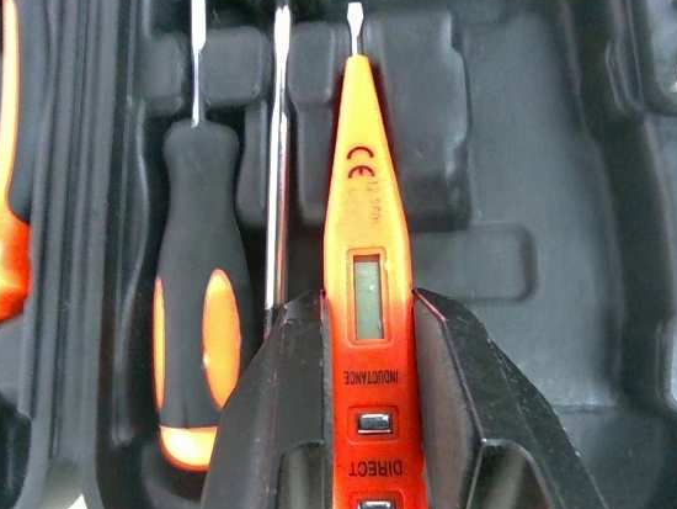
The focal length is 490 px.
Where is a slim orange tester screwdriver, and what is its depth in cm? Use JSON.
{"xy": [366, 317], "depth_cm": 8.9}
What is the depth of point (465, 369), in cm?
6.9
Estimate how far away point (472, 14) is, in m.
0.123
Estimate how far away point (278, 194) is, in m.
0.113
